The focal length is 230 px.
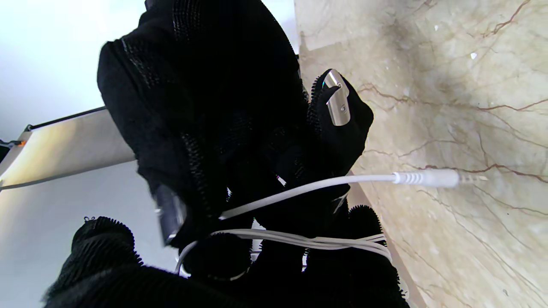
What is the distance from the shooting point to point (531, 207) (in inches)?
6.74

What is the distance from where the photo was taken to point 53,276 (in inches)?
21.50

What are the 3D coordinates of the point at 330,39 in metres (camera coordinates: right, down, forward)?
(0.130, -0.252, 0.482)

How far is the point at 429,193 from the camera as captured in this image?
291 millimetres

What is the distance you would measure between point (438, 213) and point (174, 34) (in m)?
0.33

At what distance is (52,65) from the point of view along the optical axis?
1389 mm

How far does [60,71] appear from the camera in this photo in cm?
142.0

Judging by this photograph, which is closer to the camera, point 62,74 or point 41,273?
point 41,273

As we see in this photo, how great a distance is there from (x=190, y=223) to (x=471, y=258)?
0.31 m

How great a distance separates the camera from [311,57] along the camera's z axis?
65.6 cm

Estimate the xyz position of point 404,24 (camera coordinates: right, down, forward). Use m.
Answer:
(0.152, -0.153, 0.257)

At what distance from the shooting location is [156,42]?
0.291ft

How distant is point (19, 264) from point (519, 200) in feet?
3.09

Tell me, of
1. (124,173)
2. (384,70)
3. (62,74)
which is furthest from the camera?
(62,74)

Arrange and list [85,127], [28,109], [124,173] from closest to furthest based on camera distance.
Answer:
[124,173] → [85,127] → [28,109]

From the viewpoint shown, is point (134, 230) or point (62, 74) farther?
point (62, 74)

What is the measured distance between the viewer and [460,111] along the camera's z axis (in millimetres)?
214

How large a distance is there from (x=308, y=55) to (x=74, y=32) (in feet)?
4.57

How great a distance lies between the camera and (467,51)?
19.2 cm

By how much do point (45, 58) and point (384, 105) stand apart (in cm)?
187.1

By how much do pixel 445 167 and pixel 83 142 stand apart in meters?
1.06

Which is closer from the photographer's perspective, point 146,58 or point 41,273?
point 146,58

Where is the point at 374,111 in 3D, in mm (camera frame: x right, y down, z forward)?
(173, -83, 378)
